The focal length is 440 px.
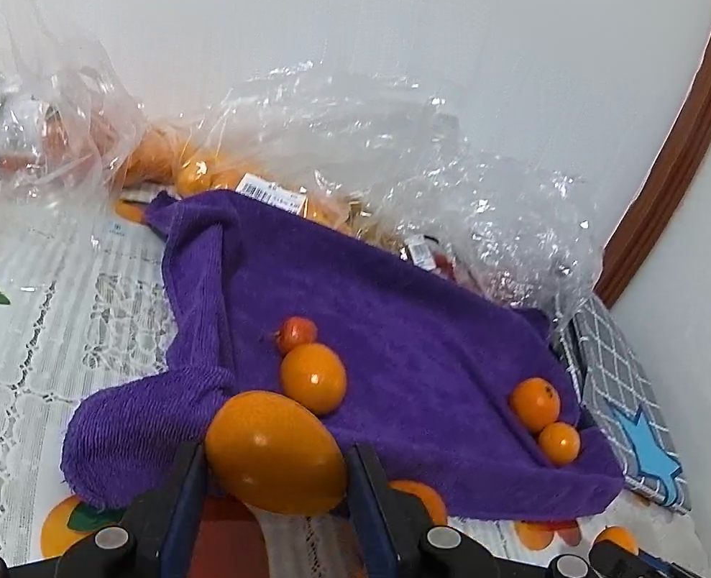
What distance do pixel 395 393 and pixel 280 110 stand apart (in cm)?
28.1

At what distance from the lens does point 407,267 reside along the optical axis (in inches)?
14.94

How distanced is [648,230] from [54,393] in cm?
87.6

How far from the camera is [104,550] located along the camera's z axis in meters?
0.06

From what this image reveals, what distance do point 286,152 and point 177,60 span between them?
14.6 cm

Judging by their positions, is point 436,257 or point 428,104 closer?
point 428,104

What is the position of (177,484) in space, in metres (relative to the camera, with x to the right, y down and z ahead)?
(-0.038, 0.043, 0.085)

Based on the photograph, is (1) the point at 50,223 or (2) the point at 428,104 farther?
(2) the point at 428,104

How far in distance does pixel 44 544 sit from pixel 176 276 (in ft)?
0.52

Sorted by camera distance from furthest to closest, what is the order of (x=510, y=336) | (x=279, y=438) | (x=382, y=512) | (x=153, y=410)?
(x=510, y=336)
(x=153, y=410)
(x=279, y=438)
(x=382, y=512)

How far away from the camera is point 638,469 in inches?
13.93

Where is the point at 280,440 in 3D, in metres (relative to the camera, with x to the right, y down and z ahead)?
(-0.018, 0.038, 0.106)

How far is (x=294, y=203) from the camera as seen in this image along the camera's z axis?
37.2 cm

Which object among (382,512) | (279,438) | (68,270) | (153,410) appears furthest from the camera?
(68,270)

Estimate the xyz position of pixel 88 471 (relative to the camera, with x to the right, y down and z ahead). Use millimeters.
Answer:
(-88, 60, 118)

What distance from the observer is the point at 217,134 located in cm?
36.4

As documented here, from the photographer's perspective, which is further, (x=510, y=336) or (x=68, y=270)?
(x=510, y=336)

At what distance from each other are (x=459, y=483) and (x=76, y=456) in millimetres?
167

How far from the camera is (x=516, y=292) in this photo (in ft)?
1.57

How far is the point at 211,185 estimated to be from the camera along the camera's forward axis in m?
0.35

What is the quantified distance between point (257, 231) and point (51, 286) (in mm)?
156

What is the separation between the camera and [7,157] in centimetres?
20.7

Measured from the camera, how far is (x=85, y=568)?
0.05 metres
